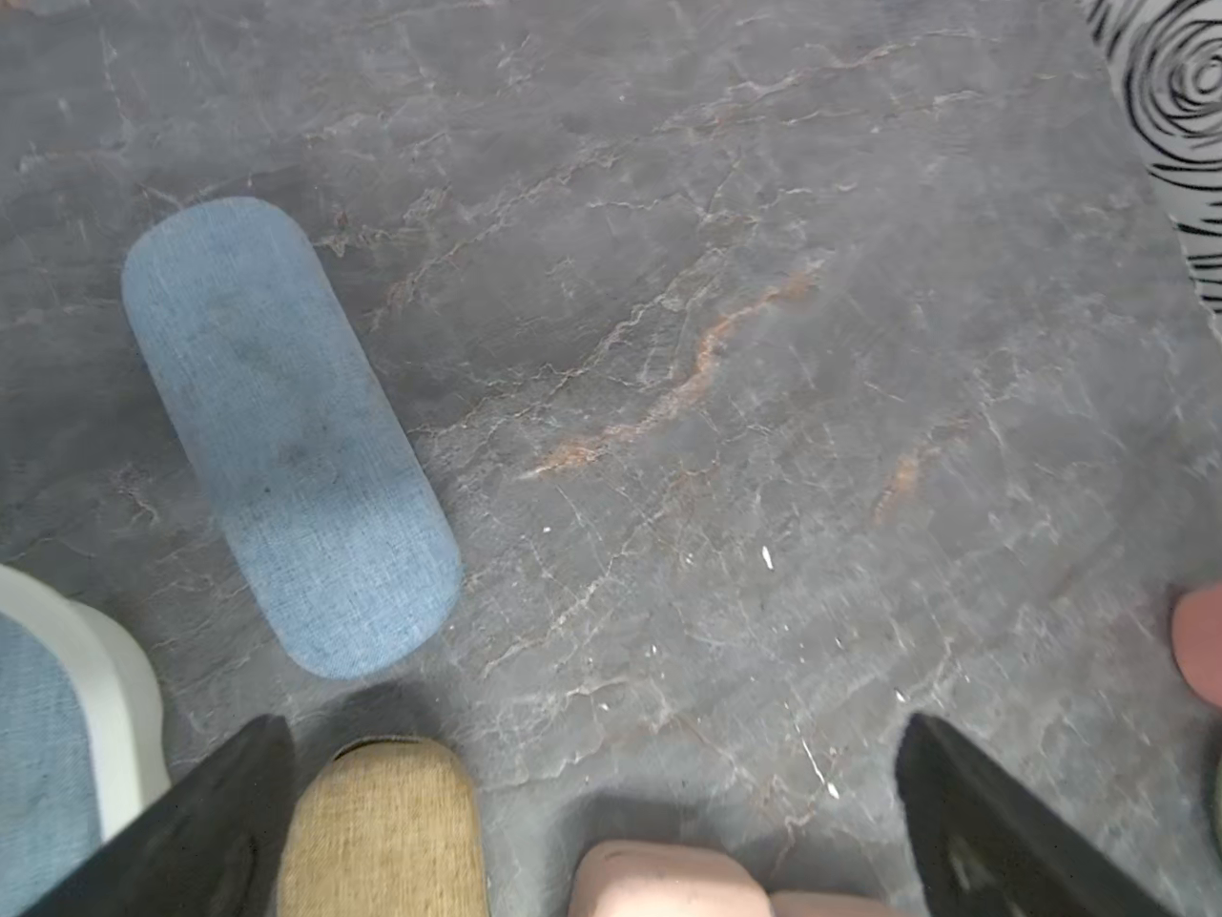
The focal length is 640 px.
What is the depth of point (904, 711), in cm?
27.6
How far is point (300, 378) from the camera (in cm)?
20.8
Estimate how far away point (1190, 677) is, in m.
0.32
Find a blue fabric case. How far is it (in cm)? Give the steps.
Pixel: (272, 395)
Opposite edges: (180, 213), (400, 658)
Span in the image = sqrt((400 - 180)^2 + (658 - 213)^2) = 496 px
Real span ≈ 15.8 cm
Depth = focal length * real span / span in the image = 640 * 15.8 / 496 = 20.4 cm
